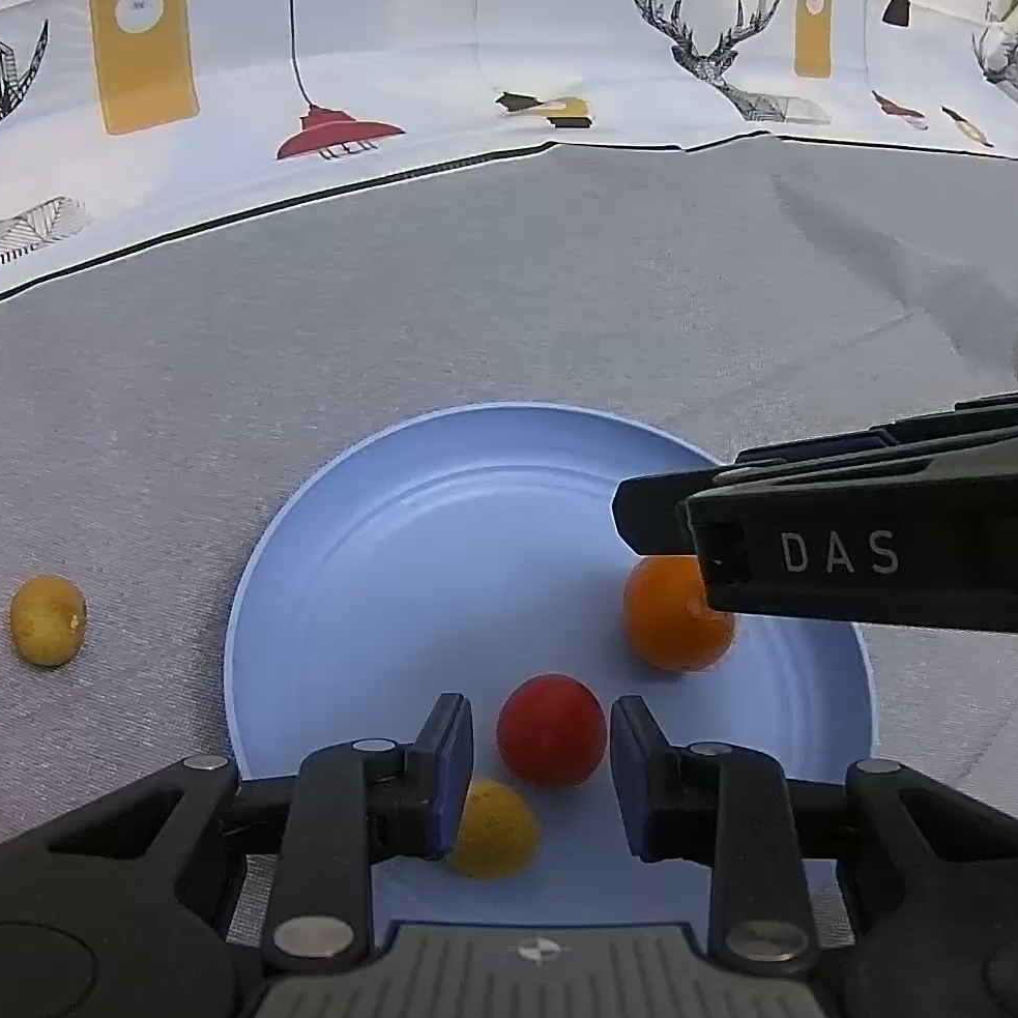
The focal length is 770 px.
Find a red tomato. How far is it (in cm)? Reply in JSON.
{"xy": [551, 724], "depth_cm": 19.5}
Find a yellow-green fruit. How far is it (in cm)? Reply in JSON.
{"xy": [50, 612], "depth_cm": 20.0}
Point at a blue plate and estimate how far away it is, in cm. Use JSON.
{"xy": [453, 551], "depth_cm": 25.7}
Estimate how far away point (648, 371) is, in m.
0.34
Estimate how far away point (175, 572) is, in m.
0.24
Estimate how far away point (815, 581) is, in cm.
10.6
